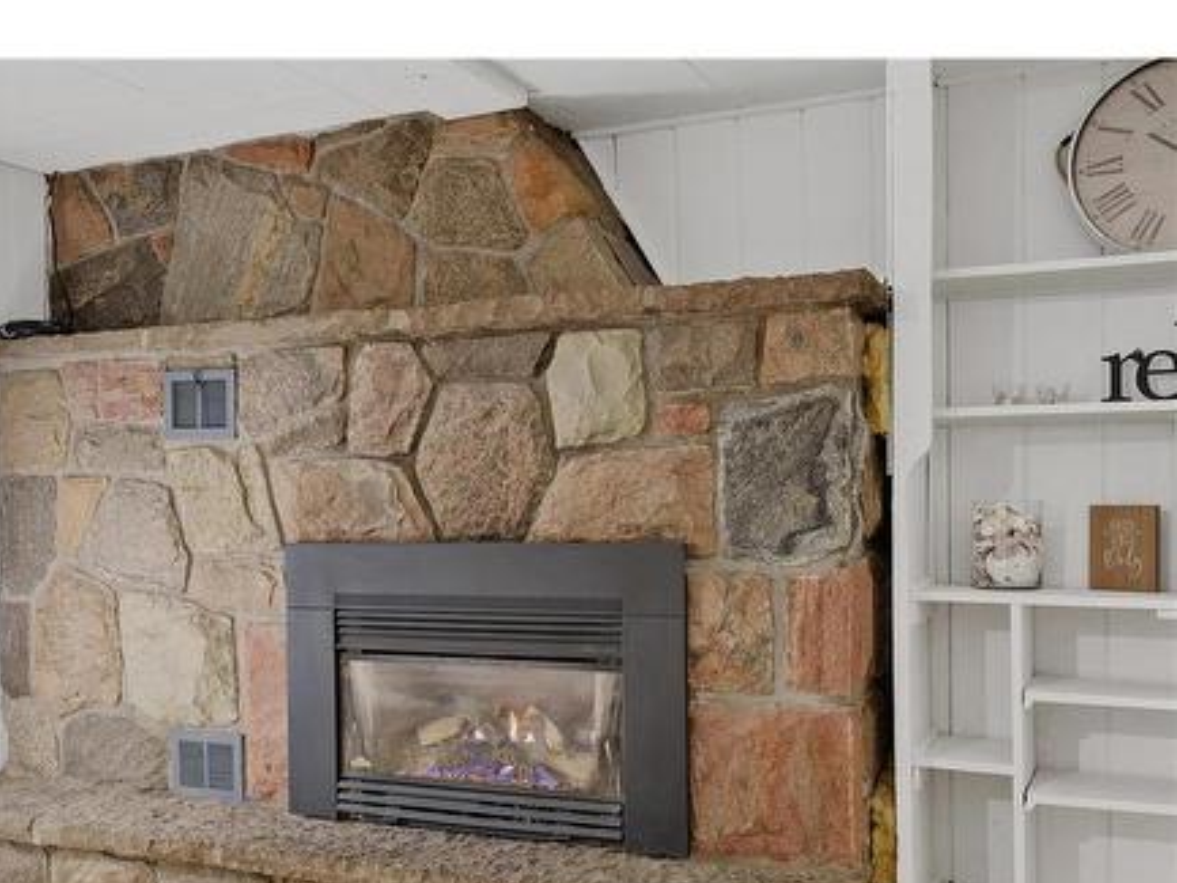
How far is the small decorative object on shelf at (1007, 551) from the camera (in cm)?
267.6
